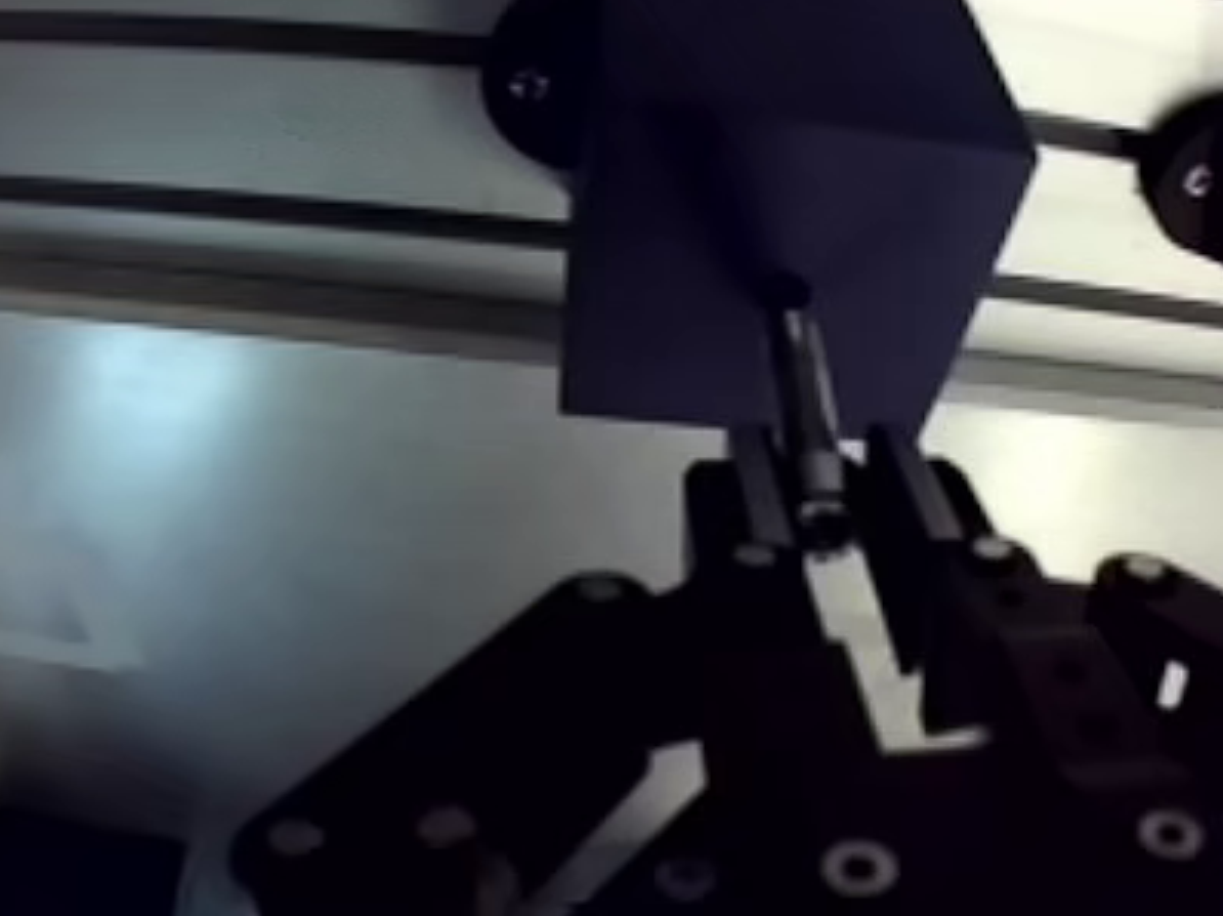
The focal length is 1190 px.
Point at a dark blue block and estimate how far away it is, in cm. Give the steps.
Position in the image: (775, 139)
Opposite edges: (575, 170), (1023, 189)
Apparent size = √((1023 − 575)² + (189 − 170)²) = 448 px
Real size ≈ 7.7 cm
Distance from the camera = focal length × real size / apparent size = 1190 × 7.7 / 448 = 20.5 cm
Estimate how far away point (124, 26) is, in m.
0.25
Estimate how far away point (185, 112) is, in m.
0.26
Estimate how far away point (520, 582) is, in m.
0.38
